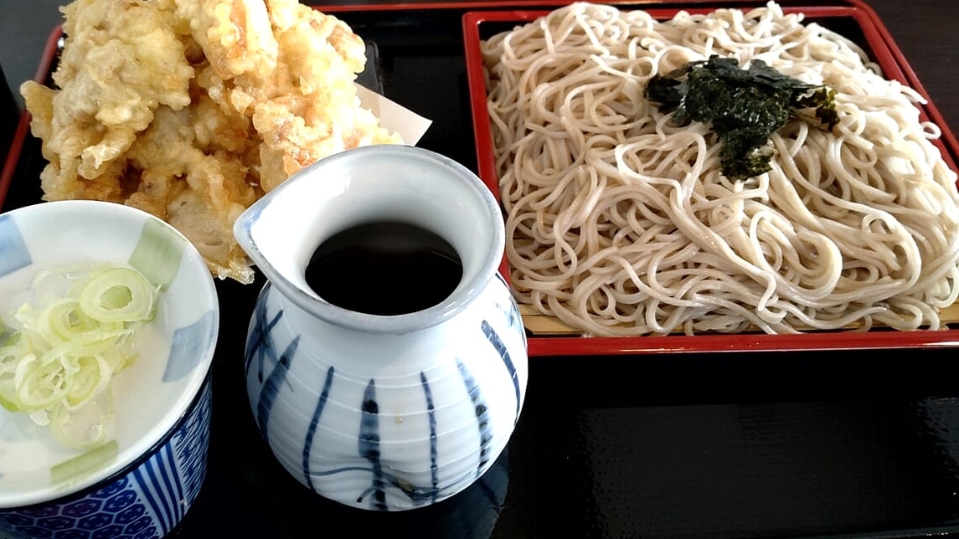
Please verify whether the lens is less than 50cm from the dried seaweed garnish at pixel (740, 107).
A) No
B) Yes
B)
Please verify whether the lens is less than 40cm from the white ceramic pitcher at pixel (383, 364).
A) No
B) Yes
B)
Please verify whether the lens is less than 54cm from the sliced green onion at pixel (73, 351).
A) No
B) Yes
B)
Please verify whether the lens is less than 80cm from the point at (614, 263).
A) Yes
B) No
A)
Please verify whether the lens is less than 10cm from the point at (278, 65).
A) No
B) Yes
A)
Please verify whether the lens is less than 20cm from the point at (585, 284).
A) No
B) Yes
A)
